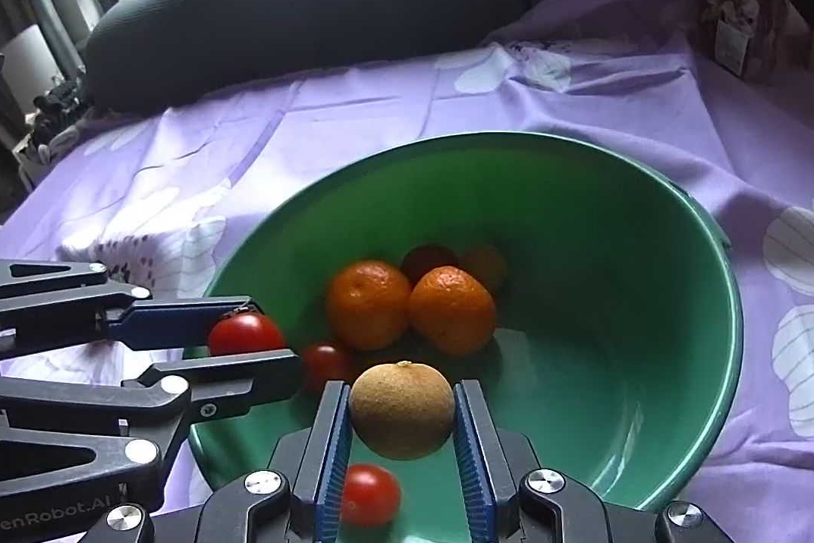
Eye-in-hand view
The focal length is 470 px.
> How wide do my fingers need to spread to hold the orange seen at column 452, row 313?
4.1 cm
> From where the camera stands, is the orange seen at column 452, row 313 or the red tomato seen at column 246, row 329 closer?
the red tomato
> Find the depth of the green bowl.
19.6 cm
